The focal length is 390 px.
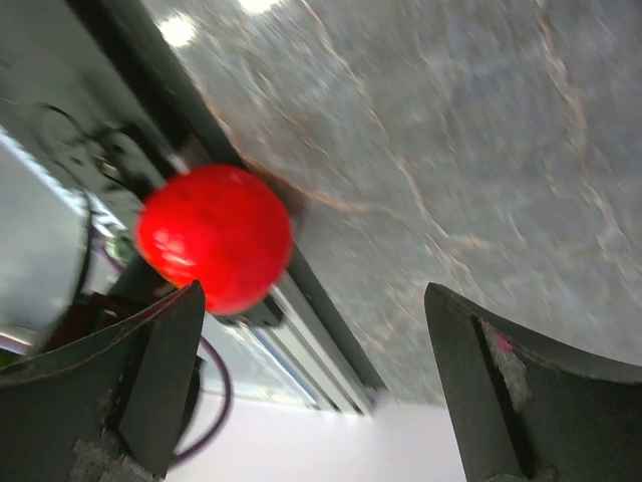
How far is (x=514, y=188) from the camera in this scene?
0.182 m

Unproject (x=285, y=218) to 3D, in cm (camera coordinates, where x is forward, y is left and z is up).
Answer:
(21.0, 1.8, 1.3)

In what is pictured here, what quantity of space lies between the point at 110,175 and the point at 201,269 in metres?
0.107

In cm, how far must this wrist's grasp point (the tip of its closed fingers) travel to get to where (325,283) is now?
13.4

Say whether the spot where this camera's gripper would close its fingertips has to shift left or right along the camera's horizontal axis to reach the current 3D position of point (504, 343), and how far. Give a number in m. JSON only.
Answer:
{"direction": "right", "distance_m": 0.044}

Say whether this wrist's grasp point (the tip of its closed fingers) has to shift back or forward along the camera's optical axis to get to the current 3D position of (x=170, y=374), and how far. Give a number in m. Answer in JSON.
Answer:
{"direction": "back", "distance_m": 0.033}

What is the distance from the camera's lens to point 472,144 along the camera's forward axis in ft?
0.561

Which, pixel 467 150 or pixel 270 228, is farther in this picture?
pixel 270 228

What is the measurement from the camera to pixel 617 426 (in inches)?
2.17

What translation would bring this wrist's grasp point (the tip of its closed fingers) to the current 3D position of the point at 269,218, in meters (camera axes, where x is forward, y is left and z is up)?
(0.053, 0.024, 0.033)

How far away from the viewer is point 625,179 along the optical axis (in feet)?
0.538

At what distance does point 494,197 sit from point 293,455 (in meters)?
0.418

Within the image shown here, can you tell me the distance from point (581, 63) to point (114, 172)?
0.245 m

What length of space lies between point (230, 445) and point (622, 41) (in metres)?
0.555

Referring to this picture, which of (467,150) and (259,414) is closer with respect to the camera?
(467,150)

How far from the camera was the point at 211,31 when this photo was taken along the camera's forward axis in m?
0.165

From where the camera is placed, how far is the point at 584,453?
0.063 meters

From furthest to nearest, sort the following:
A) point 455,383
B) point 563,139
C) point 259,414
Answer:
point 259,414, point 563,139, point 455,383

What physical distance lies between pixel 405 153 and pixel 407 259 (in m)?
0.078

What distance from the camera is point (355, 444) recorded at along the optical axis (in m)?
0.453

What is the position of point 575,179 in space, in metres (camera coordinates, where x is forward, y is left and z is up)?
(0.170, -0.112, 0.027)

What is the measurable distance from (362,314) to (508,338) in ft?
0.700

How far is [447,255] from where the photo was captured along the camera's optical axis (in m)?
0.228

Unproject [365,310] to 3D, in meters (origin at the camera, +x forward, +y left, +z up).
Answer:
(0.296, -0.035, -0.052)

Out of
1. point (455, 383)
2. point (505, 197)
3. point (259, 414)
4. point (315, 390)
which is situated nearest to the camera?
point (455, 383)

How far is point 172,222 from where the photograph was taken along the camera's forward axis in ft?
0.628

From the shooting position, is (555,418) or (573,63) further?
(573,63)
